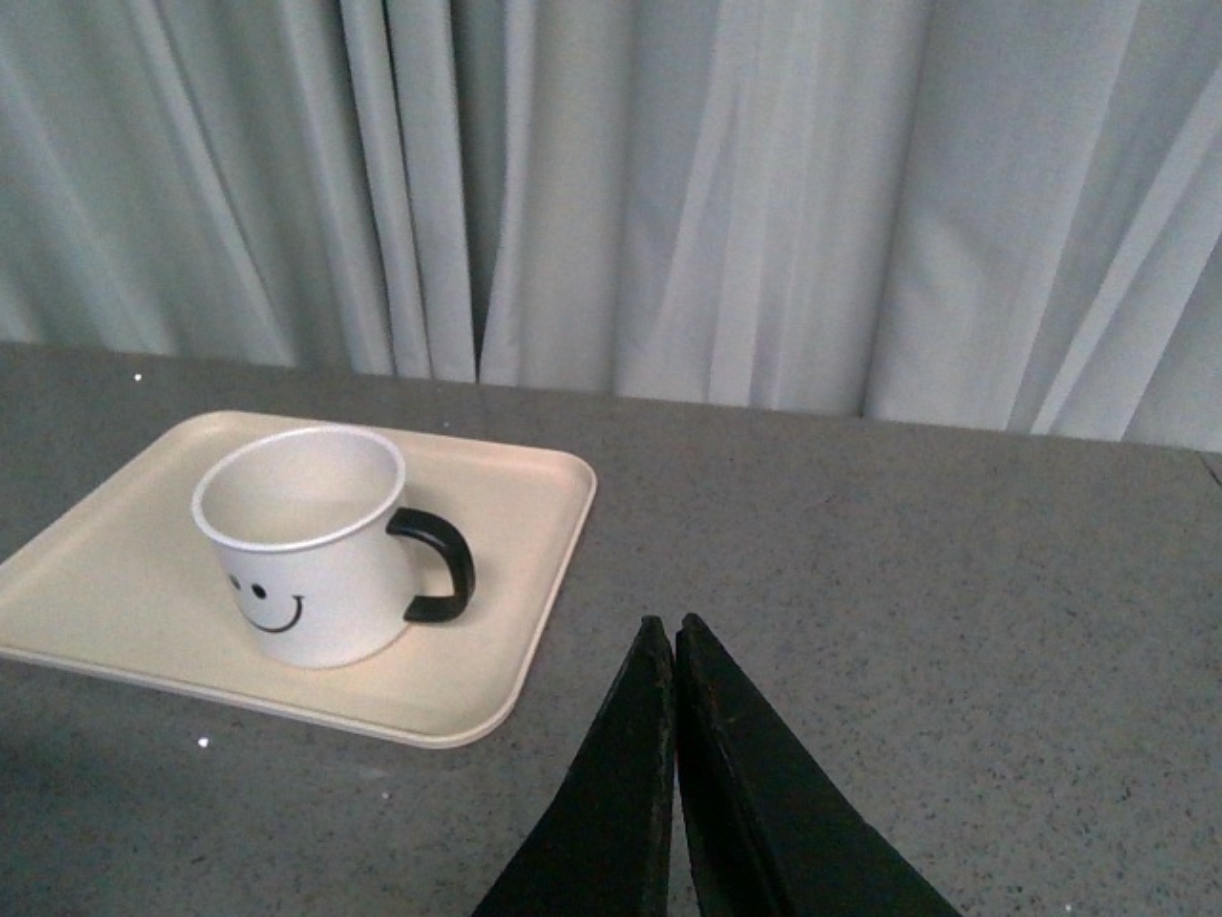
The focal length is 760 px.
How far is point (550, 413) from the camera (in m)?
0.579
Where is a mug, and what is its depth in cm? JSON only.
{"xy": [302, 520], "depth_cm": 39.1}
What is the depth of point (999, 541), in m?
0.450
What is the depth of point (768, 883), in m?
0.061
